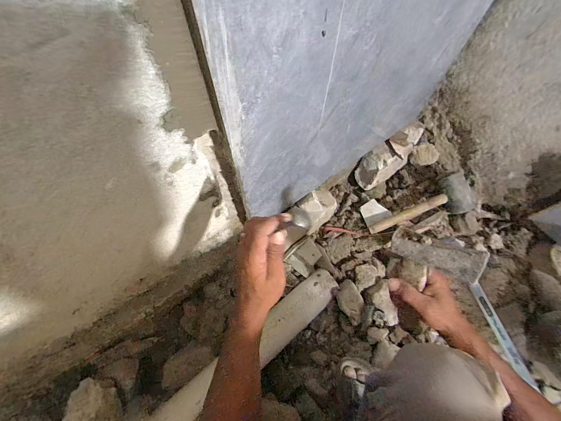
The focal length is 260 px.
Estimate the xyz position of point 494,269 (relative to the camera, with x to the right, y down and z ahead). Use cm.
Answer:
(52.8, 14.5, 65.4)

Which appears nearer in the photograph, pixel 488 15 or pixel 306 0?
pixel 306 0

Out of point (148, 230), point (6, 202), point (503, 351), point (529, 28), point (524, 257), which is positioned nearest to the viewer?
point (6, 202)

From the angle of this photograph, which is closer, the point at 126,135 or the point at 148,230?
the point at 126,135

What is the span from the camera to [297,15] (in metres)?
0.259

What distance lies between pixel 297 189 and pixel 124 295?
1.379 feet

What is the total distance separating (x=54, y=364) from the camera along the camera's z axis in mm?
541

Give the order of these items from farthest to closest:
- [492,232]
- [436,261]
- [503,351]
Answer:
[492,232] → [503,351] → [436,261]

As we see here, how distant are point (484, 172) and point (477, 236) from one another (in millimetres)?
182

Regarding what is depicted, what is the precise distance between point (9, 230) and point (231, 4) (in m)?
0.302

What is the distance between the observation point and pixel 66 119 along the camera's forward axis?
0.718 feet

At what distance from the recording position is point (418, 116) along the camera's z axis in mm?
790

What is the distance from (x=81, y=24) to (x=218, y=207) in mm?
338

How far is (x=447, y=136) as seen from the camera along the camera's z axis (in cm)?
77.1

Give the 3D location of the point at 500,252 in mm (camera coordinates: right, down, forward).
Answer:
(559, 108, 672)

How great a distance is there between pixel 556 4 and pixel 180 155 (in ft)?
2.220

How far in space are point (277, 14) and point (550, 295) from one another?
802mm

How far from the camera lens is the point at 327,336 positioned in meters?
0.692

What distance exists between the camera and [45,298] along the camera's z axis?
1.258 feet

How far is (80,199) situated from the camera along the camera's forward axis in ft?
0.948

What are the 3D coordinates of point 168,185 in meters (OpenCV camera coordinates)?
(-0.151, -0.034, 0.357)

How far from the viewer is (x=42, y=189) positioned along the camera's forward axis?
25.3 cm
